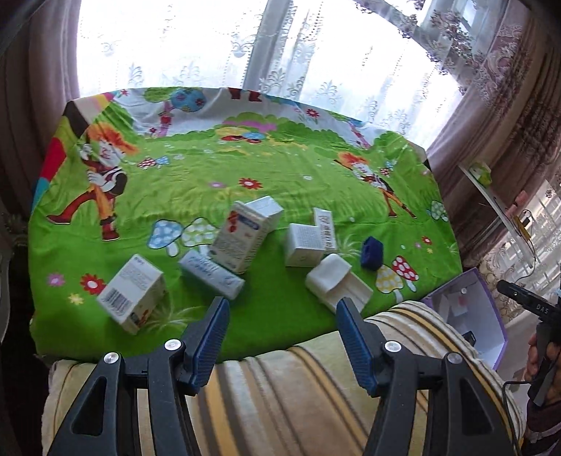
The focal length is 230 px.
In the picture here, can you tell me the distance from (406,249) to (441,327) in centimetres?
20.5

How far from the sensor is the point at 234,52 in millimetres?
536

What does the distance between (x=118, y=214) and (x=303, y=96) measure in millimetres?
664

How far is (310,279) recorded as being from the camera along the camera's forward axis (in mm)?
261

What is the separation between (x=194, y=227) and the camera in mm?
287

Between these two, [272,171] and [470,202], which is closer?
[272,171]

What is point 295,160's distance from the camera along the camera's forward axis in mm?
481

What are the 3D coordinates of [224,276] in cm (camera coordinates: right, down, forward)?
(-5.6, 4.8, 22.0)

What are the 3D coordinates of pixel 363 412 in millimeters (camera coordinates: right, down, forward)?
(62, 134, 117)

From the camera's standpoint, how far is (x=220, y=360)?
193 mm

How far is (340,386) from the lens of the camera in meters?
0.140

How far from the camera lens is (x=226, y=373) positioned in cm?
15.0

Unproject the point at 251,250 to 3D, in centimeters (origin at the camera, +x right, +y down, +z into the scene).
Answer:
(-3.0, 2.3, 23.6)

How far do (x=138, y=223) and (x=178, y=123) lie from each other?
33.5cm

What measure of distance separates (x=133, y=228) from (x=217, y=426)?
0.256 m

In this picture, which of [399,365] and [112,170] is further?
[112,170]

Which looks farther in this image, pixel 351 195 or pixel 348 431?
pixel 351 195

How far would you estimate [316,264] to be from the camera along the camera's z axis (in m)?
0.294

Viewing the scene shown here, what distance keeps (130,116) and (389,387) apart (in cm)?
60.4

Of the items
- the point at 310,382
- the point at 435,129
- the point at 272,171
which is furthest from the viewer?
the point at 435,129

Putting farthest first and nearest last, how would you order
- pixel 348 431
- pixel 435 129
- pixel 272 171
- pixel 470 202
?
pixel 470 202 > pixel 435 129 > pixel 272 171 > pixel 348 431

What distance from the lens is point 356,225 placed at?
385 millimetres

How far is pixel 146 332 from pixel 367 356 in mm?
211
